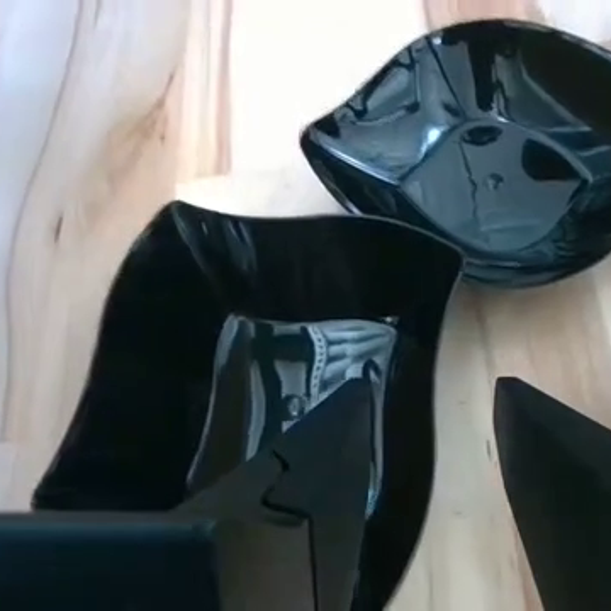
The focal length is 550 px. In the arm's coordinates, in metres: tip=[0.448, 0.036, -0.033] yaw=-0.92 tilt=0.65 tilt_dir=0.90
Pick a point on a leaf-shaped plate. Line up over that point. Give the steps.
Leaf-shaped plate: at (508, 145)
Where the gripper would land: (453, 423)
Offset right in the picture ~ 0.020 m
Offset up in the picture ~ 0.084 m
Picture right, in the arm's axes = (cos(yaw), sin(yaw)) = (cos(-0.92), sin(-0.92)) = (0.606, -0.796)
Picture up, in the arm's axes = (-sin(yaw), cos(yaw)) = (0.796, 0.606)
Move = offset right * picture right + offset up * picture up = 0.020 * (0.606, -0.796) + 0.084 * (0.796, 0.606) = (0.079, 0.035) m
New position = tip + move = (0.448, 0.036) + (0.079, 0.035) = (0.527, 0.071) m
Distance to move = sqrt(0.079**2 + 0.035**2) = 0.086 m
Lined up before moving (within 0.02 m)? 0.086 >= 0.02, so no
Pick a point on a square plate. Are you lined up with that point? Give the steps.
Square plate: at (263, 374)
Where the gripper would land: (453, 423)
Offset right in the picture ~ -0.055 m
Offset up in the picture ~ 0.015 m
Picture right, in the arm's axes = (cos(yaw), sin(yaw)) = (cos(-0.92), sin(-0.92)) = (0.606, -0.796)
Picture up, in the arm's axes = (-sin(yaw), cos(yaw)) = (0.796, 0.606)
Move = offset right * picture right + offset up * picture up = -0.055 * (0.606, -0.796) + 0.015 * (0.796, 0.606) = (-0.021, 0.053) m
New position = tip + move = (0.448, 0.036) + (-0.021, 0.053) = (0.427, 0.089) m
Distance to move = sqrt((-0.021)**2 + 0.053**2) = 0.057 m
Lined up (within 0.02 m)? 0.057 >= 0.02, so no
